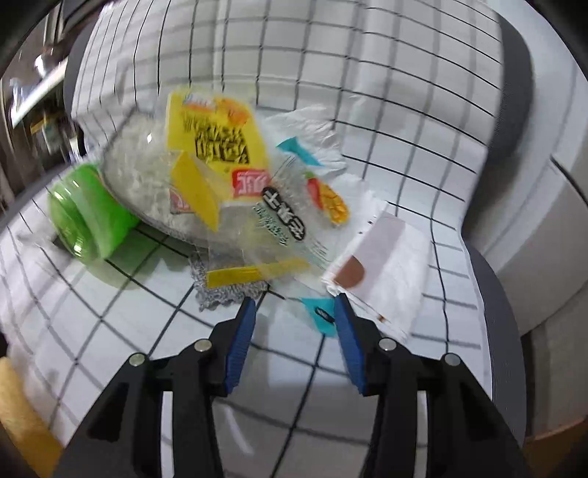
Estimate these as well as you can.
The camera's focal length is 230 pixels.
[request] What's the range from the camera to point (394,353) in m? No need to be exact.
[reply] ~0.07 meters
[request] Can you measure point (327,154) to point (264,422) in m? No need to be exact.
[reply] ~0.26 meters
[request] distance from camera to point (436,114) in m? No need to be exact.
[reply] ~0.17 meters
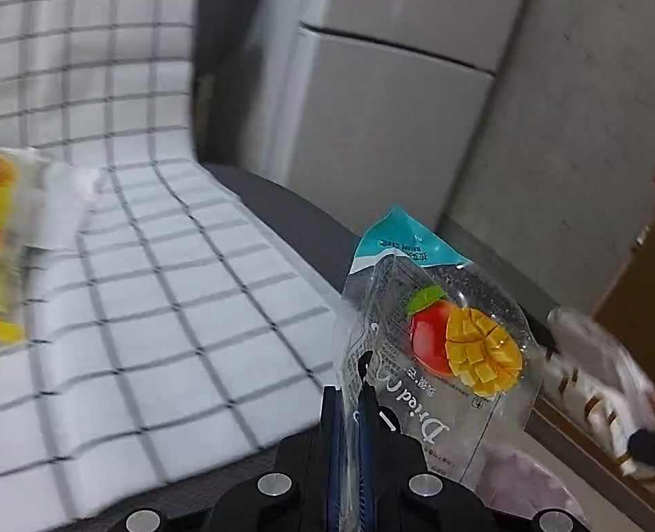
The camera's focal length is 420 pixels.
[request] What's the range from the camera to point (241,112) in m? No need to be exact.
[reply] ~0.62 meters
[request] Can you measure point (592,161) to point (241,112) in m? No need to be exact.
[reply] ~0.71 meters
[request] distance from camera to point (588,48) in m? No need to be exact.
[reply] ~0.68 meters
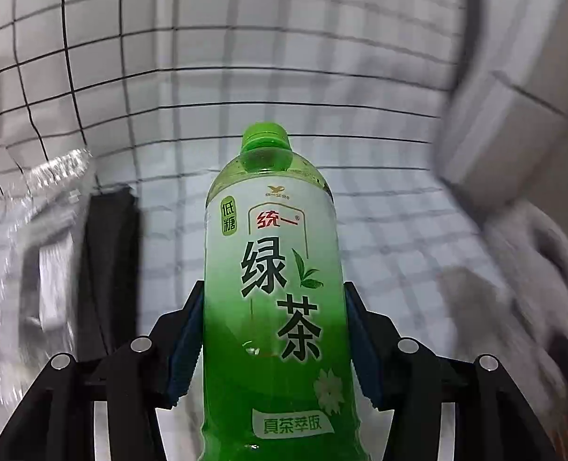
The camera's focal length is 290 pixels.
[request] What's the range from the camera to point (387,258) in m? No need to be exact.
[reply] ~0.26 meters
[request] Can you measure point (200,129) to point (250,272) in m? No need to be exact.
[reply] ~0.22 meters
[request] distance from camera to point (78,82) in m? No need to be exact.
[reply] ~0.17 meters
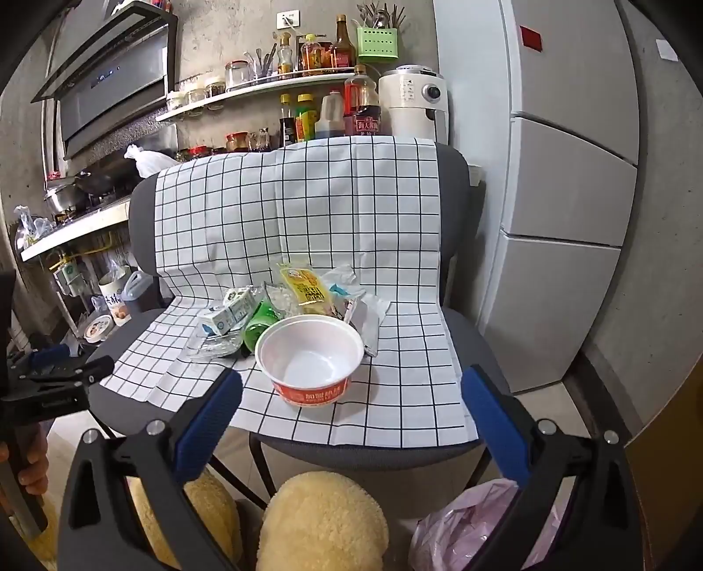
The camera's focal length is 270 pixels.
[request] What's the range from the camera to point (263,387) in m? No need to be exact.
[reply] ~0.38 meters
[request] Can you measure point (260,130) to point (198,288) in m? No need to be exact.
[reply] ~0.61 meters
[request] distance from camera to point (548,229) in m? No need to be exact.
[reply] ~0.49 meters
